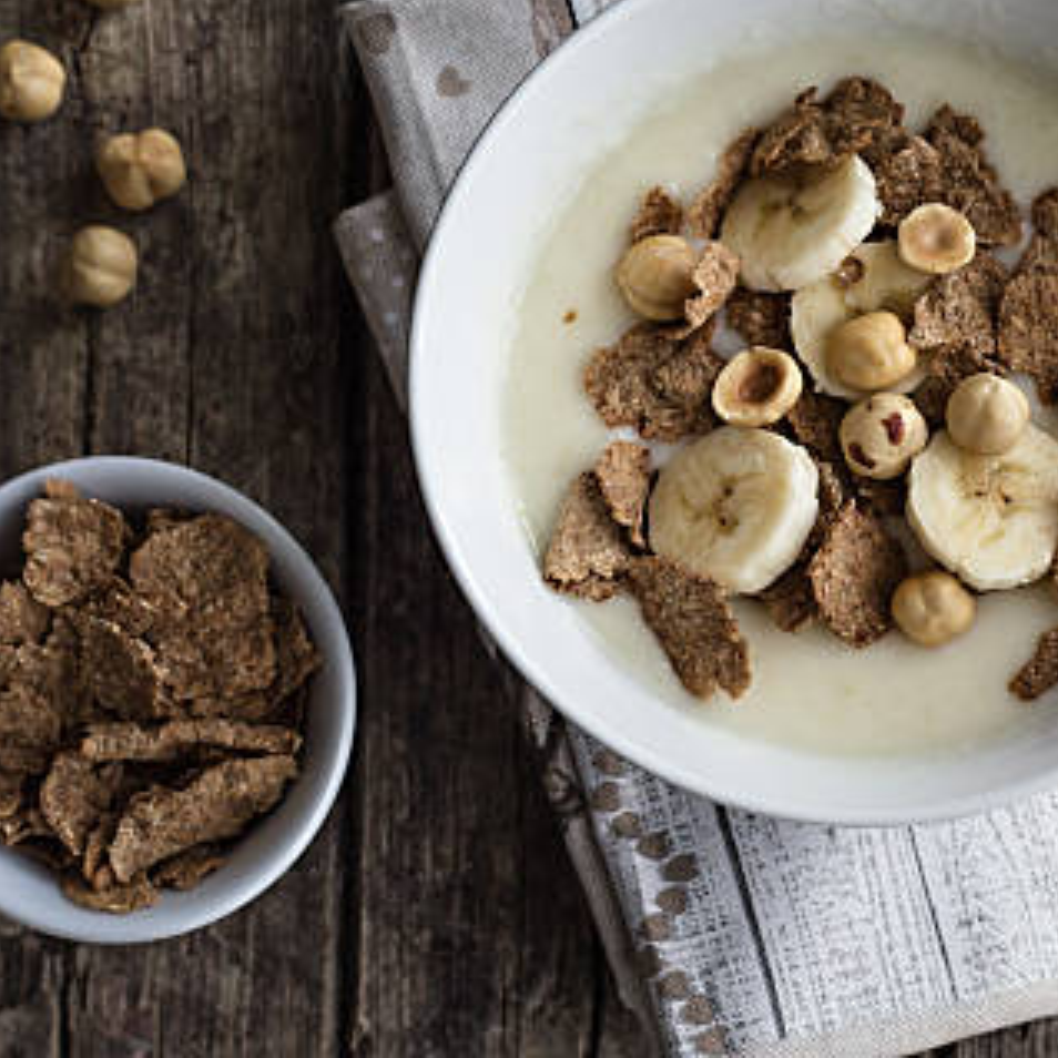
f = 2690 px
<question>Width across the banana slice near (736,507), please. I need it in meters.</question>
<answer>0.03</answer>
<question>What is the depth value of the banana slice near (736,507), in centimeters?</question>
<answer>48</answer>
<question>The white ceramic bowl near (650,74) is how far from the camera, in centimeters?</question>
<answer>49</answer>
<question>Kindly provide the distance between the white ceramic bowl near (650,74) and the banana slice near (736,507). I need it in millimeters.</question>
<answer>81</answer>
